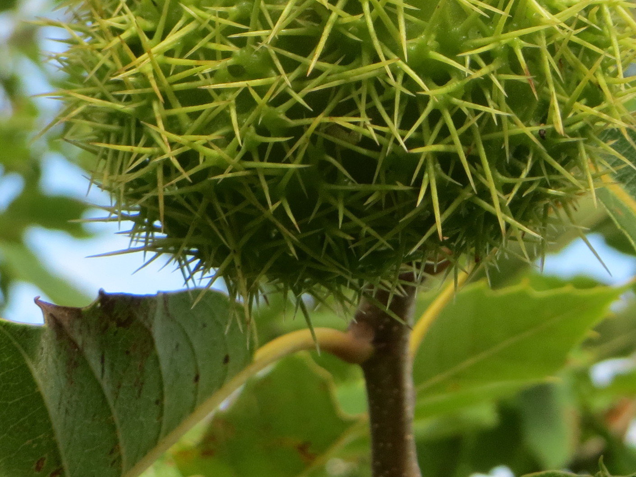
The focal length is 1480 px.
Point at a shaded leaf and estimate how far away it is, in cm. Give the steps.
Position in the image: (501, 342)
Edges: (415, 380), (618, 291)
Span in pixels = √((618 − 415)² + (380 − 291)²) = 222 px
Physical span ≈ 3.2 cm
Depth = focal length × physical span / span in pixels = 1480 × 3.2 / 222 = 21.3 cm
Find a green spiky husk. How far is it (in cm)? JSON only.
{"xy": [339, 8], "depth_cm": 13.9}
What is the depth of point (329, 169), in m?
0.143
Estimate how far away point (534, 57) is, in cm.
14.5
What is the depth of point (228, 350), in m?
0.170
